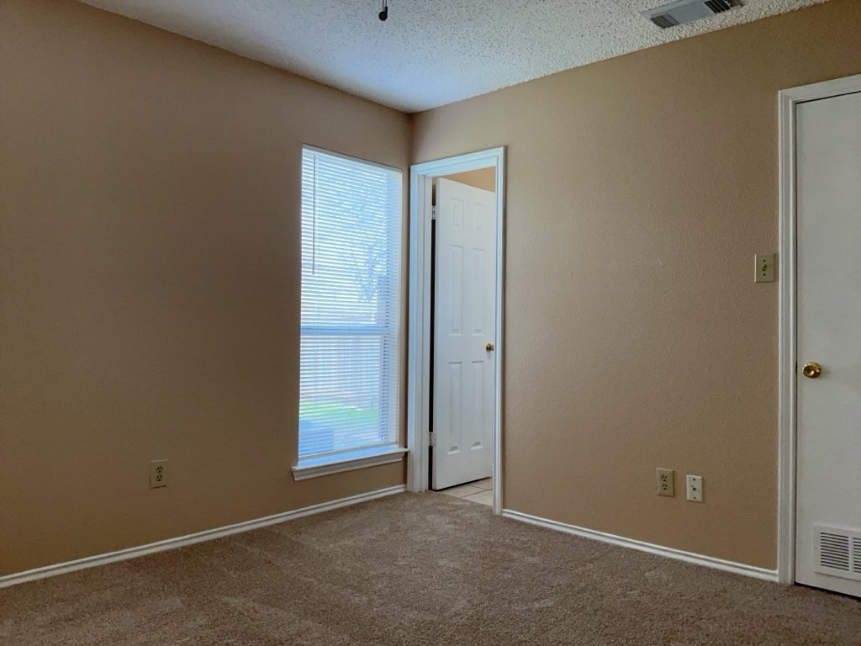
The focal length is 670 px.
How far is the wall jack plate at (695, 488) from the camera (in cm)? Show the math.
Endpoints: (694, 474), (694, 502)
Physical size ~ 12.5 cm
Size in the image = 502 - 474 = 28 px
Distance from the camera = focal length * physical size / size in the image = 670 * 12.5 / 28 = 299.1 cm
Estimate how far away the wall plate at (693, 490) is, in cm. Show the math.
Endpoints: (694, 474), (694, 502)
Physical size ~ 12.5 cm
Size in the image = 502 - 474 = 28 px
Distance from the camera = focal length * physical size / size in the image = 670 * 12.5 / 28 = 299.1 cm
